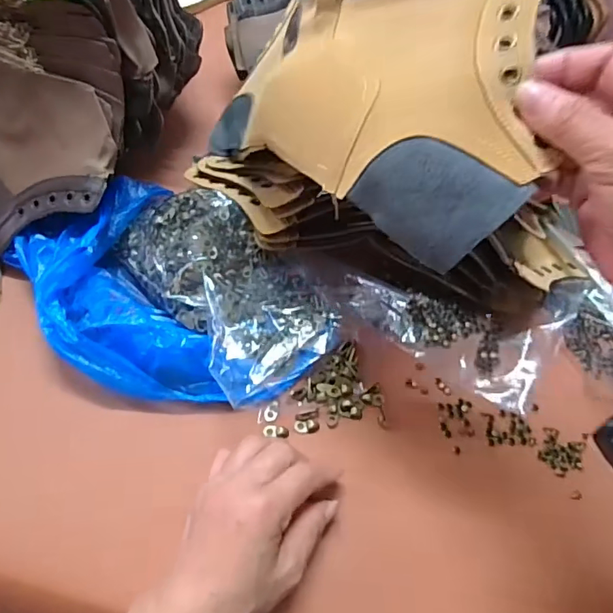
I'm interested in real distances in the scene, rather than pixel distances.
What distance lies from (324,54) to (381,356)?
22.8cm

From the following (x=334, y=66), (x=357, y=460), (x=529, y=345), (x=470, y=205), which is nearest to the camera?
(x=470, y=205)

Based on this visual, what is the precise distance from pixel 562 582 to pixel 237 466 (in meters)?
0.218

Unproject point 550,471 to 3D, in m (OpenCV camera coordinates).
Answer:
(0.169, 0.116, 0.391)

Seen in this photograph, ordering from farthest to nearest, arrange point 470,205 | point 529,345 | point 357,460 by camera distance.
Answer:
1. point 529,345
2. point 357,460
3. point 470,205

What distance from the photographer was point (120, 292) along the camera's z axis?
35.9cm

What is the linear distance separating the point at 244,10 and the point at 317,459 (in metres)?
0.452

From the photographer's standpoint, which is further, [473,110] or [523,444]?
[523,444]

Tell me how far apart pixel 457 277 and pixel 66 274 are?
1.048ft

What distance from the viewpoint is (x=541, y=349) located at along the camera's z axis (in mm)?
432

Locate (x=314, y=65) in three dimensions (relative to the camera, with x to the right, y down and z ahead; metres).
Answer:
(0.003, -0.148, 0.305)

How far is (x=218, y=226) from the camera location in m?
0.411

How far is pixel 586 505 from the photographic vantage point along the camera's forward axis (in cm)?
38.0

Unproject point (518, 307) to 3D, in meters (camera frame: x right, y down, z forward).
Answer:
(0.174, -0.001, 0.457)

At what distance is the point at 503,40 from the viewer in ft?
0.835

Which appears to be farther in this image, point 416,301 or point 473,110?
point 416,301

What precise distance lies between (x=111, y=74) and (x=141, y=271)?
15.6cm

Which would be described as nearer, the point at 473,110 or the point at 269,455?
the point at 473,110

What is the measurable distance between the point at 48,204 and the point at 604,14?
665 millimetres

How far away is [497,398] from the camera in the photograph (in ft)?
1.355

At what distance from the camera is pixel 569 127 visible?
23.5 centimetres

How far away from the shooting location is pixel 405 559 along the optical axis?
1.135 feet

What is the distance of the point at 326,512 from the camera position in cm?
32.6
